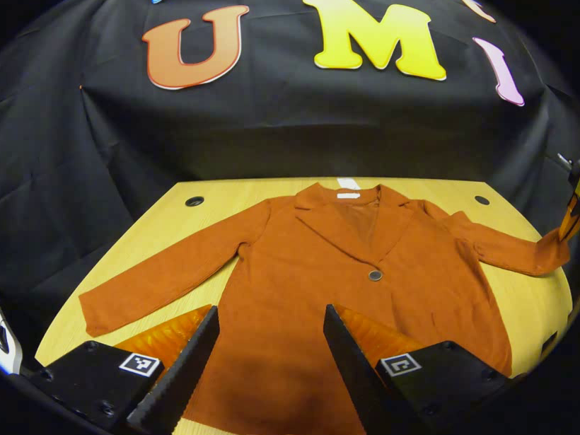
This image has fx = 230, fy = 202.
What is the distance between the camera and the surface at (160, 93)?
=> ~446 millimetres
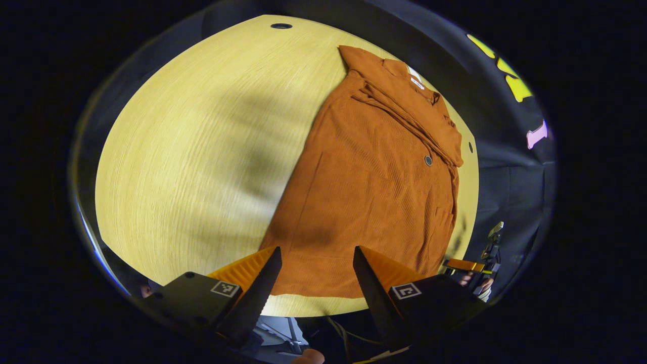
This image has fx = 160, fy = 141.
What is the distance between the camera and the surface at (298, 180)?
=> ~188 millimetres
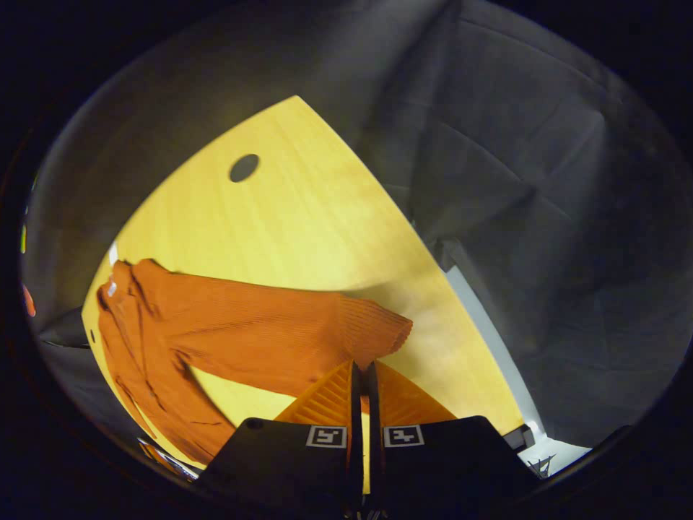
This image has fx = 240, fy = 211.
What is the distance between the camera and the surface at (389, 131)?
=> ~528 millimetres
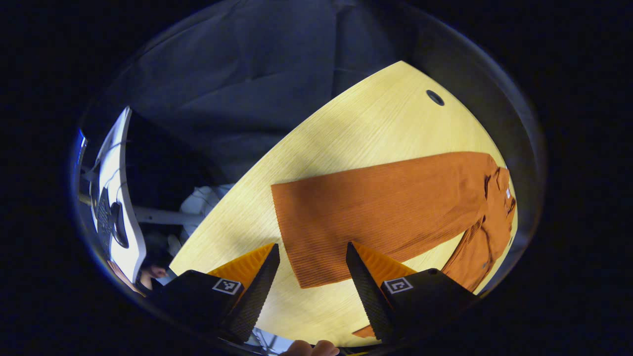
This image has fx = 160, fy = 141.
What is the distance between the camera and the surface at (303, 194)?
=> ~161 millimetres
